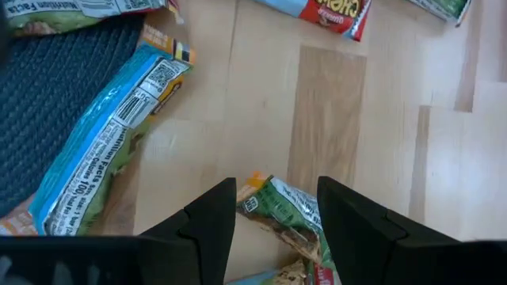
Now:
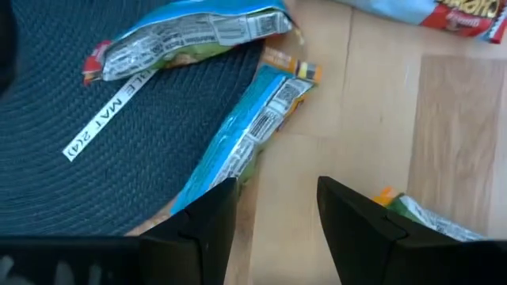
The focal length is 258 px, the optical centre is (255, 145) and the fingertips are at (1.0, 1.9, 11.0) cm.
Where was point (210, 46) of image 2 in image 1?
[73, 15]
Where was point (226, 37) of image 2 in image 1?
[89, 6]
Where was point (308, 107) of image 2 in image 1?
[190, 90]
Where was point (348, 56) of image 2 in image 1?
[233, 42]
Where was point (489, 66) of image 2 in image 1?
[354, 61]
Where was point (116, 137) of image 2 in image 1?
out of view
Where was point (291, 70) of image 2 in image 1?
[169, 51]
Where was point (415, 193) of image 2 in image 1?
[294, 175]
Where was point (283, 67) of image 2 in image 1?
[161, 47]
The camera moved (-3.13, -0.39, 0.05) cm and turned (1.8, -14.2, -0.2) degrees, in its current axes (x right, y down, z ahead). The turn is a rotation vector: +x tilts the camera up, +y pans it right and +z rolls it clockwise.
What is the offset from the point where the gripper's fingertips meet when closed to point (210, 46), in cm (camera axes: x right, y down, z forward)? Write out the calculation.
In image 1: (73, 15)
Lens distortion: small
With the camera's turn undone = (73, 15) rotated by (-1.8, 14.2, 0.2) degrees = (158, 40)
Parallax in x = 158 - 210 = -52 px
Pixels from centre = 158 - 255 = -97 px
Depth = (focal length * move right - pixels from centre * move ahead) / parallax = (258 * (-3.13) - (-97) * 0.05) / (-52) = (-807.54 - (-4.85)) / (-52) = -802.69 / (-52) = 15.4 cm
Right of the camera = (x - centre x) * depth / focal length = (210 - 255) * 15.4 / 258 = -2.7 cm
Down from the camera = (y - centre y) * depth / focal length = (46 - 145) * 15.4 / 258 = -5.9 cm
From the fingertips = (right, down, depth) - fingertips = (-2.7, -5.9, 15.4) - (1.0, 1.9, 11.0) = (-3.7, -7.8, 4.4) cm
Is that point where the fingertips would close? no
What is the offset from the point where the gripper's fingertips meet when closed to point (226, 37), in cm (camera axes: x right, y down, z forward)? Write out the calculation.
In image 1: (89, 6)
Lens distortion: small
With the camera's turn undone = (89, 6) rotated by (-1.8, 14.2, 0.2) degrees = (170, 31)
Parallax in x = 170 - 226 = -56 px
Pixels from centre = 170 - 255 = -85 px
Depth = (focal length * move right - pixels from centre * move ahead) / parallax = (258 * (-3.13) - (-85) * 0.05) / (-56) = (-807.54 - (-4.25)) / (-56) = -803.29 / (-56) = 14.3 cm
Right of the camera = (x - centre x) * depth / focal length = (226 - 255) * 14.3 / 258 = -1.6 cm
Down from the camera = (y - centre y) * depth / focal length = (37 - 145) * 14.3 / 258 = -6.0 cm
From the fingertips = (right, down, depth) - fingertips = (-1.6, -6.0, 14.3) - (1.0, 1.9, 11.0) = (-2.6, -7.9, 3.3) cm
Is that point where the fingertips would close? no
